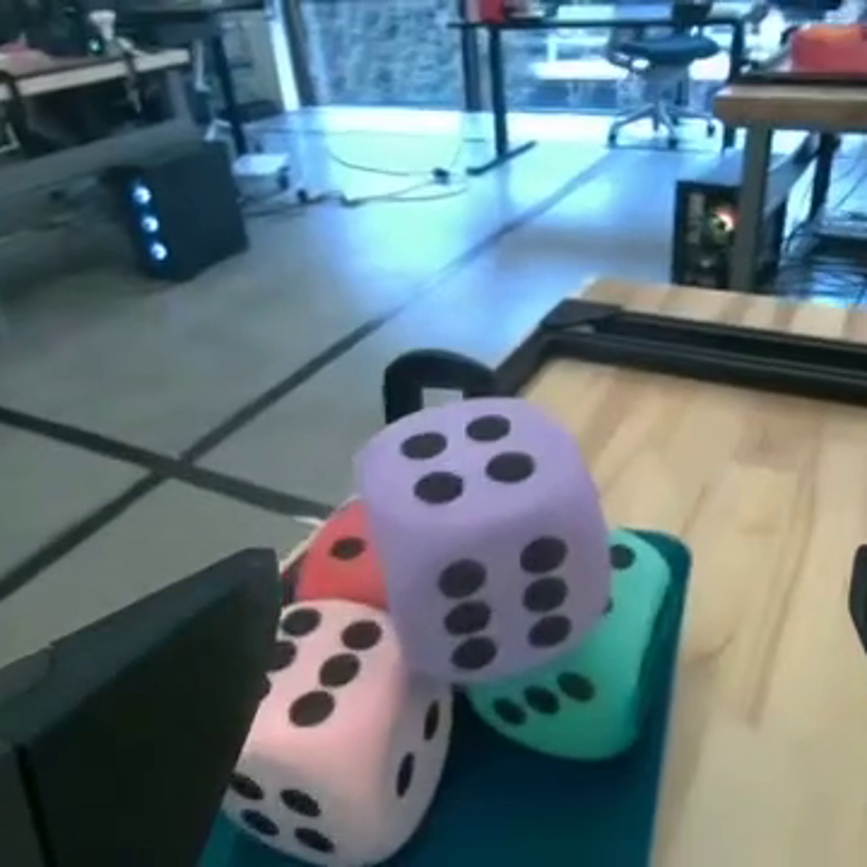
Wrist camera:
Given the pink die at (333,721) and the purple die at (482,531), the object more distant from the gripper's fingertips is the pink die.
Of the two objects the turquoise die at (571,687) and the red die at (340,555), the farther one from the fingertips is the red die.
